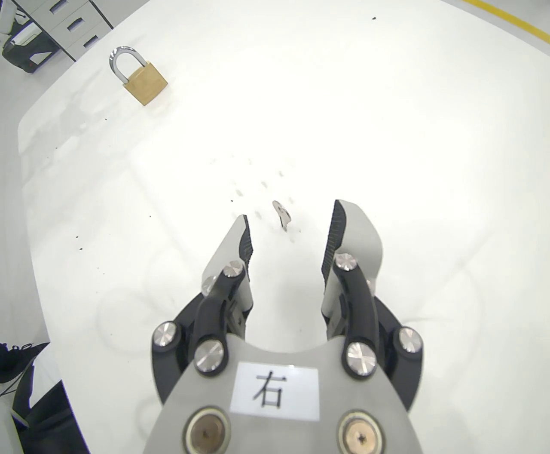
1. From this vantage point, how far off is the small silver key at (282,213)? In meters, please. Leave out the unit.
0.172
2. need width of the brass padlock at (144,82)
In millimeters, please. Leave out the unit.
42
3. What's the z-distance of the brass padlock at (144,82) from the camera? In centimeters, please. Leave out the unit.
24.9
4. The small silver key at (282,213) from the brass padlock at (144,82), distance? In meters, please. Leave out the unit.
0.253
